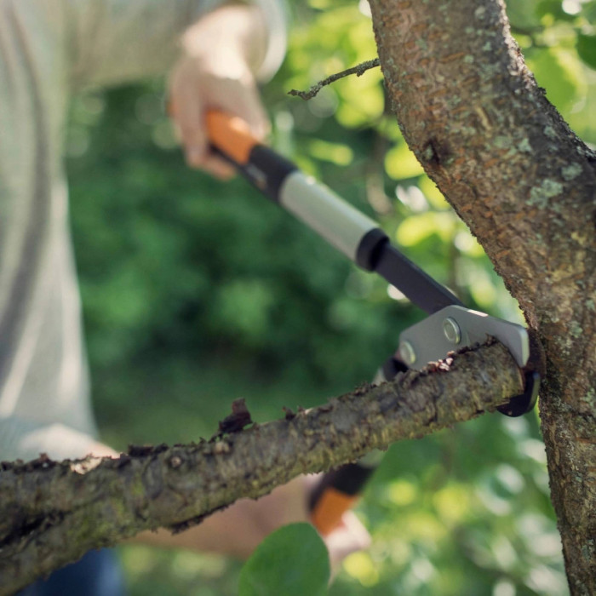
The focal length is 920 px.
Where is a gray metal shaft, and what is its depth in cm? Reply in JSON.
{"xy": [325, 213], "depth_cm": 89.9}
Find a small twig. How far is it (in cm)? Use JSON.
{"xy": [335, 77], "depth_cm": 65.0}
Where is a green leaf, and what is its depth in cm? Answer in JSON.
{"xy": [287, 564], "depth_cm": 63.8}
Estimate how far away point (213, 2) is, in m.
1.26
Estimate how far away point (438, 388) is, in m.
0.64
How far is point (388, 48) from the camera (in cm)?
64.1
